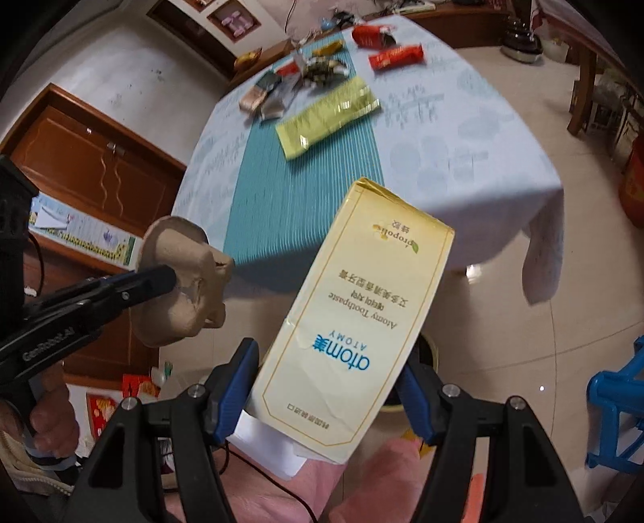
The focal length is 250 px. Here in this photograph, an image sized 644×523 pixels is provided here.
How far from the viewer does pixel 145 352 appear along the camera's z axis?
5.165 ft

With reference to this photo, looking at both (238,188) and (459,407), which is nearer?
(459,407)

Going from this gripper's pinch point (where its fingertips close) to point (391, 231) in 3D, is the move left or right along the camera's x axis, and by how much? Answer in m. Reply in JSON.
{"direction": "right", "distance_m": 0.027}

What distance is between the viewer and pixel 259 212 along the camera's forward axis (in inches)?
11.81

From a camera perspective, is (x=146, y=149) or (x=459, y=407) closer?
(x=459, y=407)

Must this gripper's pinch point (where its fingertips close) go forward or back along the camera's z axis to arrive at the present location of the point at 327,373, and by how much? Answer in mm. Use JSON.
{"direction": "back", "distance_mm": 43}

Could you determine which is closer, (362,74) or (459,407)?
(459,407)

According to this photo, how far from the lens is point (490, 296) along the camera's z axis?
65.4 cm

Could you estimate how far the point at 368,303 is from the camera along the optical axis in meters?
0.090

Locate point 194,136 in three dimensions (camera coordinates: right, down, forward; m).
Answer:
(-1.428, -1.563, 2.139)

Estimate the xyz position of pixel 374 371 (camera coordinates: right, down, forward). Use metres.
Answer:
(0.019, 0.035, 0.086)

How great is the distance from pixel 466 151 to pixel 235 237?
29.3cm

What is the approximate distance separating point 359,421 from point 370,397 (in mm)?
11

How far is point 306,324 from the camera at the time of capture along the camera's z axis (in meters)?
0.091

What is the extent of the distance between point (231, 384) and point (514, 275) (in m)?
0.858

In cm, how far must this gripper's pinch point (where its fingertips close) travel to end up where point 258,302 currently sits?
104.9

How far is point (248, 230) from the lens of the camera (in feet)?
0.987

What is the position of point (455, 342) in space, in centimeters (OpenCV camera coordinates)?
(41.7, 20.7, 67.7)

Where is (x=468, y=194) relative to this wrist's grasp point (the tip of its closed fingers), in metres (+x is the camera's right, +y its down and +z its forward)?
(0.125, -0.108, 0.049)

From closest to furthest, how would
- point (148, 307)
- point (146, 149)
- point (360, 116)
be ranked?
point (148, 307)
point (360, 116)
point (146, 149)

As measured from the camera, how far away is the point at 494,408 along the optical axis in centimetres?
6.4

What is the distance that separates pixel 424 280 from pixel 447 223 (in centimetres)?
14.3

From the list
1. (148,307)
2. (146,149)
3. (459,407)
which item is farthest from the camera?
(146,149)

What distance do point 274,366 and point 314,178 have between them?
23.5cm

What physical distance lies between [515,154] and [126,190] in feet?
8.146

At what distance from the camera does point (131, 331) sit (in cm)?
149.4

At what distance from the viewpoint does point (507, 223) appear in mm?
188
